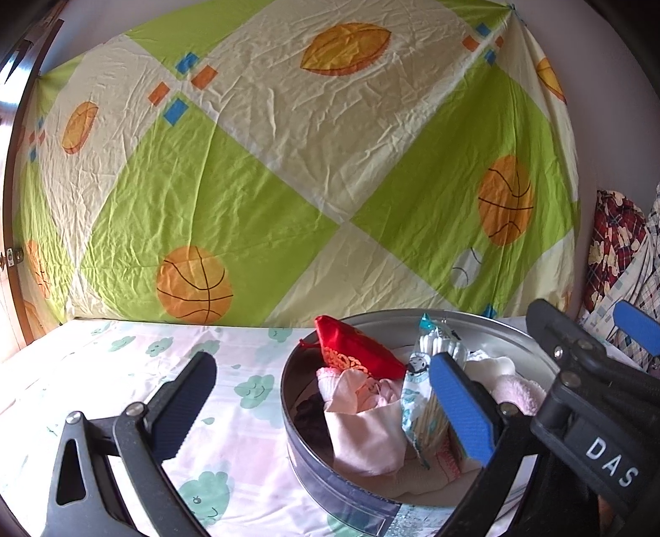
depth order the crumpled pink cloth at column 363, row 431 vs the red embroidered pouch at column 354, row 351 - farther ... the red embroidered pouch
the spot at pixel column 252, row 486 observed depth ... 136 mm
the spot at pixel column 506, row 243 vs the pale cloud-print cloth at column 120, row 372 farther ... the spot at pixel column 506, row 243
distance from the spot at pixel column 448, row 227 to the red embroidered pouch at column 354, row 351 ... 293 mm
depth at the spot at pixel column 523, row 277 ... 390 mm
depth reading for the spot at pixel column 293, row 394 ... 198 mm
